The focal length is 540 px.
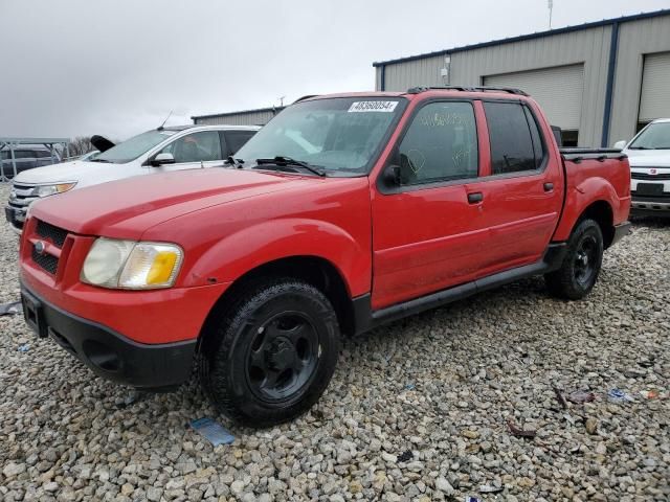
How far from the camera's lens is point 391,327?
434 cm

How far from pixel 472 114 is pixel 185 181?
209 centimetres

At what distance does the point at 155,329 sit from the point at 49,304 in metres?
0.66

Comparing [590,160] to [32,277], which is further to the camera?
[590,160]

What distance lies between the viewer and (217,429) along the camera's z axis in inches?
115

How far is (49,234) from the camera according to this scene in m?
2.86

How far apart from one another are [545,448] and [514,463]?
0.80 ft

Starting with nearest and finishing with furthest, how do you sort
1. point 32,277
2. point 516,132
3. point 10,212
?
point 32,277 < point 516,132 < point 10,212

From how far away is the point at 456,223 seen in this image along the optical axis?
12.0 ft

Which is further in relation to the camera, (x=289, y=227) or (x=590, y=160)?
(x=590, y=160)

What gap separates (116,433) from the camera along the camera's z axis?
2.89 meters

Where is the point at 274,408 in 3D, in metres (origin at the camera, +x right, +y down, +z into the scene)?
(-0.32, 0.83, 2.85)

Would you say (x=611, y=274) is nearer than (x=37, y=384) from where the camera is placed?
No

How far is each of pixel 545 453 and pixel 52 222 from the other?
2.79m

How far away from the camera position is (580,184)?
4.68 meters

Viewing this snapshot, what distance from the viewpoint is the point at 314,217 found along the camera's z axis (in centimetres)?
289

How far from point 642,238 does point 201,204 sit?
7453mm

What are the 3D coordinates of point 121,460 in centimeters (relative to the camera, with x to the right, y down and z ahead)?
(-106, 104, 268)

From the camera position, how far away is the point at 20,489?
2467 millimetres

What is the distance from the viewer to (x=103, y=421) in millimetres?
2998

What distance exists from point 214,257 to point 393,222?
3.97 ft

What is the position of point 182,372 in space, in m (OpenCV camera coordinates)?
(-0.71, 0.57, 2.52)

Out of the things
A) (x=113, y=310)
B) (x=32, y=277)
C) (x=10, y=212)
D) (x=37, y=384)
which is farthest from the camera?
(x=10, y=212)
